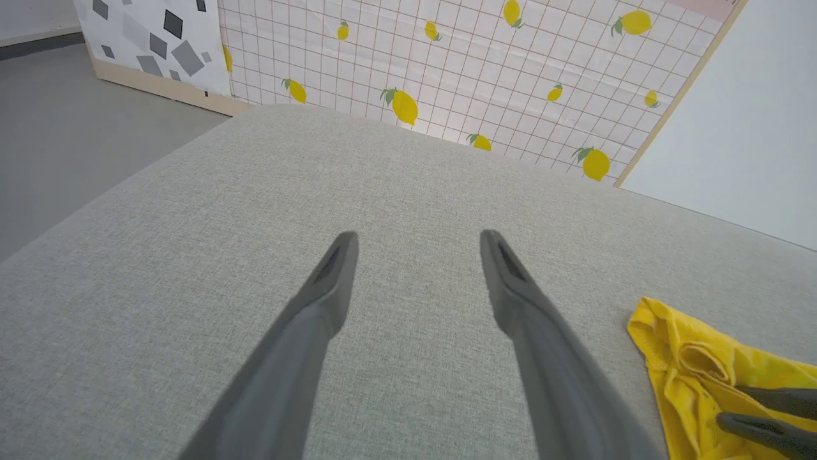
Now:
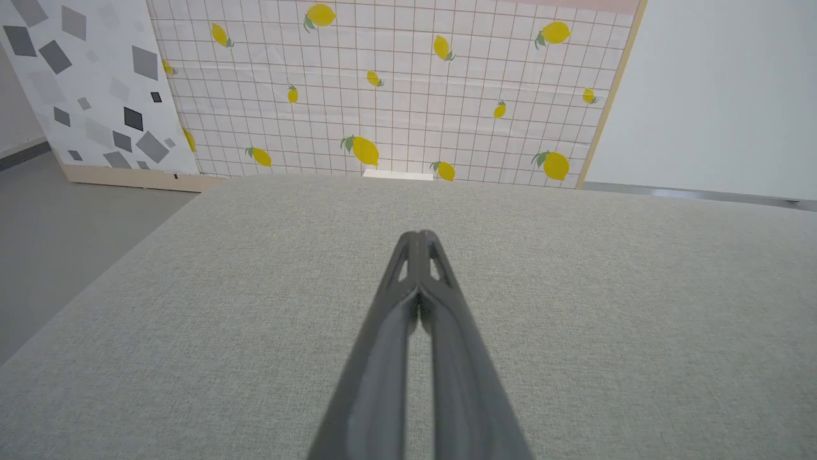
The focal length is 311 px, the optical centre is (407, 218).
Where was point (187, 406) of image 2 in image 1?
[231, 326]
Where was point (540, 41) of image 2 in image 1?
[617, 28]
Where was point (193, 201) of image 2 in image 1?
[231, 120]
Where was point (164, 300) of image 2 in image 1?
[208, 212]
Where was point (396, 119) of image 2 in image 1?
[445, 81]
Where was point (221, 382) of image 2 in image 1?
[269, 309]
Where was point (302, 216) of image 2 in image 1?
[355, 156]
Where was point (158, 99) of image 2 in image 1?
[203, 8]
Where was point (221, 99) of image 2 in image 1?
[267, 21]
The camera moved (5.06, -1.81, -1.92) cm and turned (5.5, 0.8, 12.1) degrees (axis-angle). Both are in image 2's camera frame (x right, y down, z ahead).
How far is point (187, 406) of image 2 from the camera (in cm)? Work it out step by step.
Same point in image 1: (231, 326)
Lens distortion: too large to triangulate
Estimated depth ≈ 18.8 cm
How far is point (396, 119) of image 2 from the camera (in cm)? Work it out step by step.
Same point in image 1: (445, 81)
Lens distortion: small
Corrected for the turn = (445, 81) rotated by (-5.5, -0.8, -12.1) degrees = (414, 111)
Disparity in x = 414 - 396 = 18 px
Pixels from centre = 414 - 407 = 7 px
Depth = (focal length * move right - pixels from centre * move ahead) / disparity = (311 * 5.06 - 7 * (-1.92)) / 18 = (1573.66 - (-13.44)) / 18 = 1587.1 / 18 = 88.2 cm
